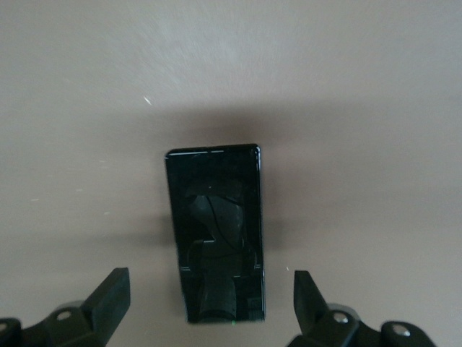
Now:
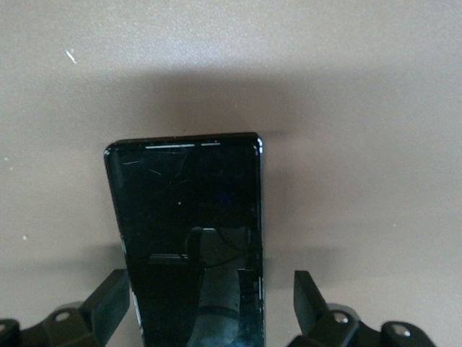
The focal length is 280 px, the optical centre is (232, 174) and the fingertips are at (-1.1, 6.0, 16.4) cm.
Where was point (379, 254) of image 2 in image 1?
[348, 224]
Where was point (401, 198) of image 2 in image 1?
[363, 185]
